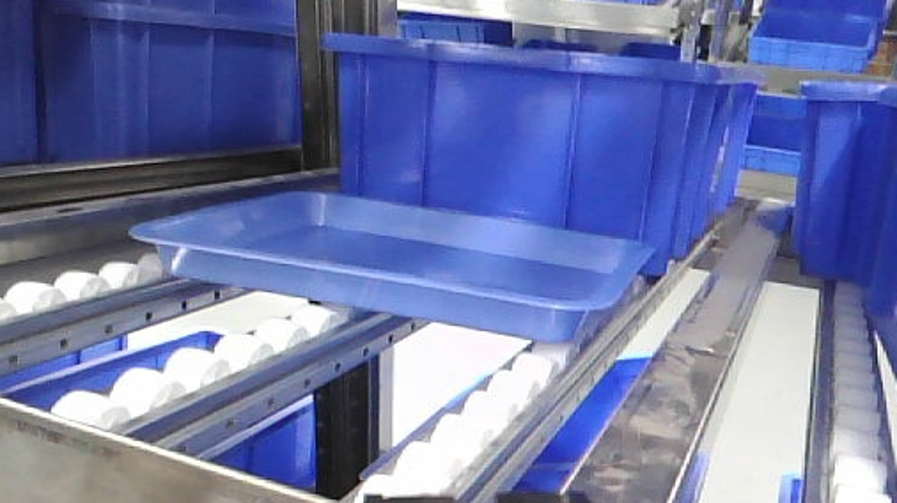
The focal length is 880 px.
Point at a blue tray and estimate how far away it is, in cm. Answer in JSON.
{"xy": [399, 257], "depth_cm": 69.8}
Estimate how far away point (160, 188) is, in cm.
85.8
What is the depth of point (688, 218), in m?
0.733
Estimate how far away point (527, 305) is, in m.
0.500
